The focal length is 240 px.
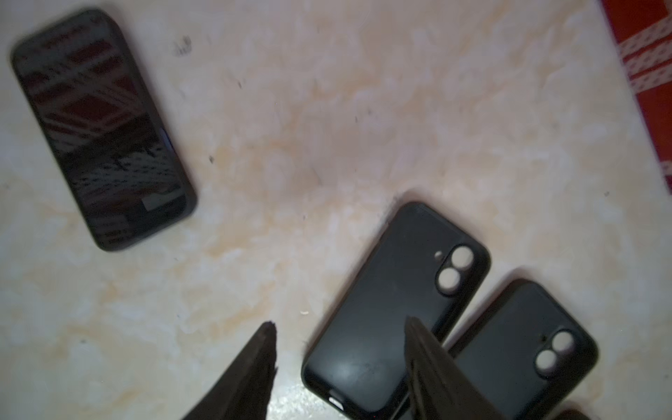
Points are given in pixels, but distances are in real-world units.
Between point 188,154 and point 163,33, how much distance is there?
0.281 ft

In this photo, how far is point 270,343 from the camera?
0.087m

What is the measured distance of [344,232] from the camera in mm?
175

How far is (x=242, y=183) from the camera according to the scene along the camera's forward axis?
17.4cm

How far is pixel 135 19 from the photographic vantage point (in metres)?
0.172

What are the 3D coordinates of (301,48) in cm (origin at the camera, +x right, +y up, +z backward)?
(-2.9, 10.9, -17.4)

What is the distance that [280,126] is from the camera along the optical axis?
0.174 meters

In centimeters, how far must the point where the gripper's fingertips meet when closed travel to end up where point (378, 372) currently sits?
10.9

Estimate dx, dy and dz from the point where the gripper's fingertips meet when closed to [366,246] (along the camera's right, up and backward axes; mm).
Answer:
(20, 21, -81)

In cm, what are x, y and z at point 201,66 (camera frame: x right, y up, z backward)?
(-10.3, 9.6, -17.3)

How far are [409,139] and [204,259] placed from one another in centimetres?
17.4

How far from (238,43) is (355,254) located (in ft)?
0.559

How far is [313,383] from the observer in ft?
0.574

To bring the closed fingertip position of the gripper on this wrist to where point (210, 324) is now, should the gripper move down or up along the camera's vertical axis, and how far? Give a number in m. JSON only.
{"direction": "down", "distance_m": 0.033}

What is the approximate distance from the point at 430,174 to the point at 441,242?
1.88 inches

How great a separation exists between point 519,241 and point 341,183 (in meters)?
0.141

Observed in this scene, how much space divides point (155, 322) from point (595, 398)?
33.8cm

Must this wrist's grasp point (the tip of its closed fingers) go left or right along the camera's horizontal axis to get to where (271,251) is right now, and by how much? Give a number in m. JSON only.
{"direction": "left", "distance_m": 0.050}

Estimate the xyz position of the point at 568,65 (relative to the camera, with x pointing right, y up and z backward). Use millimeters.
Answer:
(173, 99, -177)

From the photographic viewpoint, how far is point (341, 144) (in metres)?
0.175

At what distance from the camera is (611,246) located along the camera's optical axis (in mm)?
178

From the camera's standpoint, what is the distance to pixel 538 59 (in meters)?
0.177
